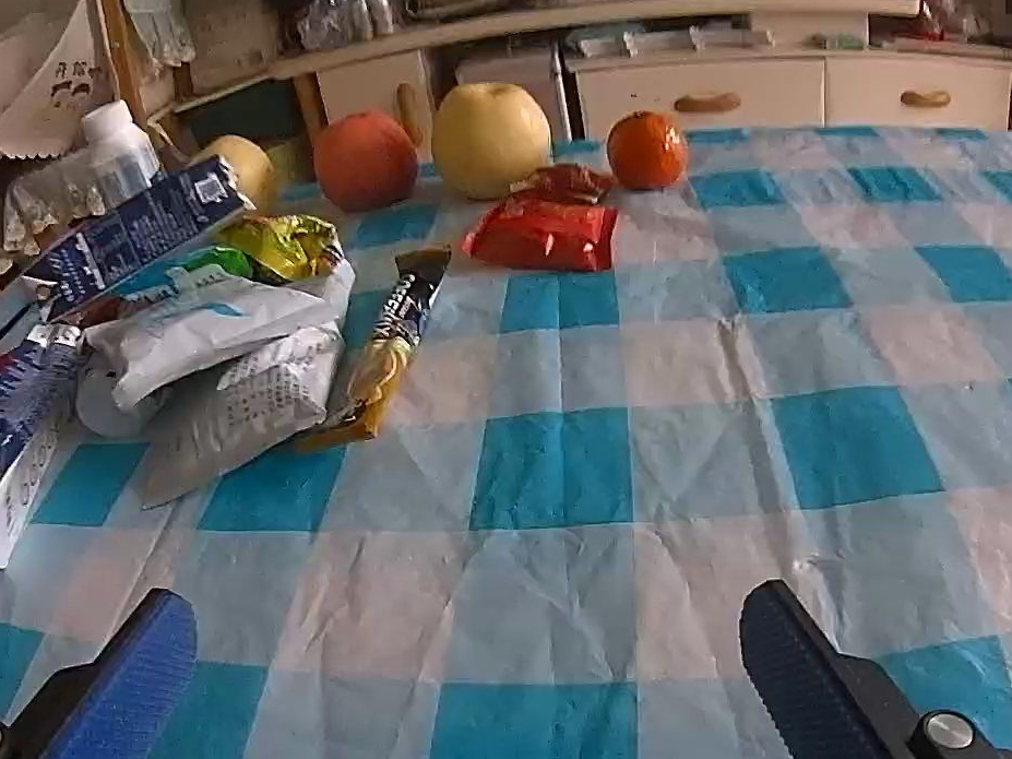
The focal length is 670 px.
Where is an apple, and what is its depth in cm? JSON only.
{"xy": [366, 162], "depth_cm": 44.3}
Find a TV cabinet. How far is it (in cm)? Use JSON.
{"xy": [687, 64], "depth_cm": 123.6}
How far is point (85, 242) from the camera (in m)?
0.308
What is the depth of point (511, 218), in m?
0.359
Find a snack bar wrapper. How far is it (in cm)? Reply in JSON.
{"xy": [385, 336], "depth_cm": 29.8}
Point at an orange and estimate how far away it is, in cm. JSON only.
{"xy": [645, 150], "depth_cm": 38.7}
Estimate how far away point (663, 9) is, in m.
1.181
